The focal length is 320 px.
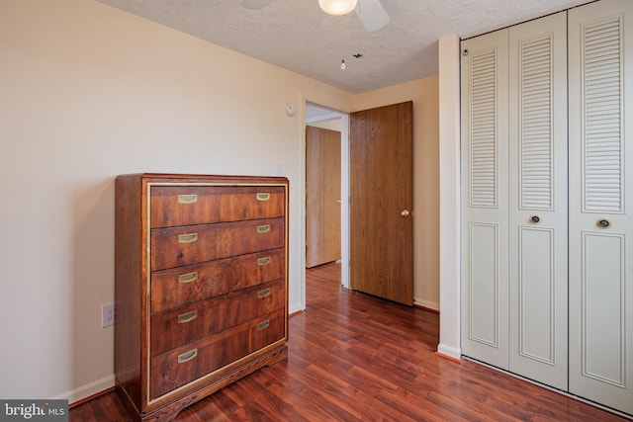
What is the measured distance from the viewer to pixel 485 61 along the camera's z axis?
213 centimetres

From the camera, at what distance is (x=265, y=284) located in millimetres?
2105

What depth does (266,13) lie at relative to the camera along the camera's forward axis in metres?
1.91

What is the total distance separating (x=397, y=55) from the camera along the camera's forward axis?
8.30ft

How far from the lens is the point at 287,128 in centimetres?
291

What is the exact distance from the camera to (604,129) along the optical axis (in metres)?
1.73

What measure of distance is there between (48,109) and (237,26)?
3.92 ft

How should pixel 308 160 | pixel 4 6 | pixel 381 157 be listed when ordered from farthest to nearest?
pixel 308 160 → pixel 381 157 → pixel 4 6

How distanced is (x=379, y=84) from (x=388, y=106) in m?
0.24

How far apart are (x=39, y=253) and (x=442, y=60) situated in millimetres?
2741

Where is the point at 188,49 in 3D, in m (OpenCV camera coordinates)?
(-0.89, -1.12, 2.20)

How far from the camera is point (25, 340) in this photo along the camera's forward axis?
1.62 metres

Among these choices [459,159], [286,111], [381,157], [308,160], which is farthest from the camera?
[308,160]

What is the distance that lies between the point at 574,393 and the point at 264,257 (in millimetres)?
2001

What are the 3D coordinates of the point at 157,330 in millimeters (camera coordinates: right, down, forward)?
(-809, 610, 1609)

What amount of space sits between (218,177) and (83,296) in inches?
40.4

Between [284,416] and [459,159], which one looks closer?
[284,416]

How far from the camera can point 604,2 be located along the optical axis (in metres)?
1.72

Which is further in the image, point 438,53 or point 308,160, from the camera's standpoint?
point 308,160

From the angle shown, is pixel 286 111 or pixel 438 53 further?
pixel 286 111

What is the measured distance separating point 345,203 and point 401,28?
2058 millimetres

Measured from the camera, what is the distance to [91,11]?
5.85ft

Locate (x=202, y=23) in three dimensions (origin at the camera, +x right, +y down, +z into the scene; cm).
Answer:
(-74, -121, 204)
